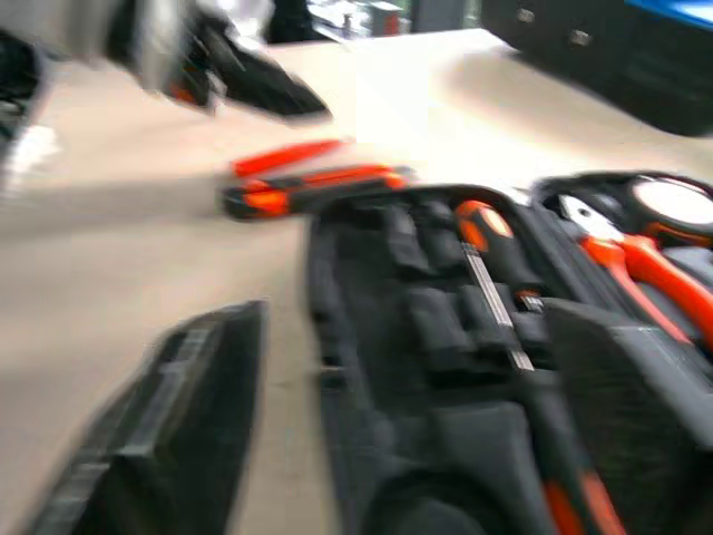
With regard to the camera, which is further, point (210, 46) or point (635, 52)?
point (635, 52)

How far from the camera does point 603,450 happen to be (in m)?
0.074

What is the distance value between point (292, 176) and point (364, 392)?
0.187 metres

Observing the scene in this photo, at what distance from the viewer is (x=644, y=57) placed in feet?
1.271

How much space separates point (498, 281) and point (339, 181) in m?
0.141

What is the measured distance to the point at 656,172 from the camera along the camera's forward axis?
280 millimetres

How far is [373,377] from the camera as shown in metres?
0.197

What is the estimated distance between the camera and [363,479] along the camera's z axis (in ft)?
0.514

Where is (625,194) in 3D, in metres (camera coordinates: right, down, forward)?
(0.168, -0.048, 0.269)

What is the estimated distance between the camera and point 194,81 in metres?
0.280

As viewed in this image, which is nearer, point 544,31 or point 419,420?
point 419,420

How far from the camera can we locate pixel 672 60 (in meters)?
0.367

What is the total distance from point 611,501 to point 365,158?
0.319 meters

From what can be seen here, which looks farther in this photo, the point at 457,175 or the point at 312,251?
the point at 457,175

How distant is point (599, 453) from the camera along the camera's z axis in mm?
75

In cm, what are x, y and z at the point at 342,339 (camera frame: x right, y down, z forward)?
(-0.5, 3.1, 20.0)

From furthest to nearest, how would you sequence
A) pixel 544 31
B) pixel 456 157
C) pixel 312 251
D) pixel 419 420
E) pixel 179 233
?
pixel 544 31, pixel 456 157, pixel 179 233, pixel 312 251, pixel 419 420

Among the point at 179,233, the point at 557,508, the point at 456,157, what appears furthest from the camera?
the point at 456,157

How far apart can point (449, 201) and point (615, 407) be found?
0.219 meters

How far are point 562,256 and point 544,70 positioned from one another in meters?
0.384

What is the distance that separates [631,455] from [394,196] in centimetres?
22.3

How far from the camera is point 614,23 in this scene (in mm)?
401

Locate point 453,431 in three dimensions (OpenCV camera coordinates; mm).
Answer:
(39, 62, 170)
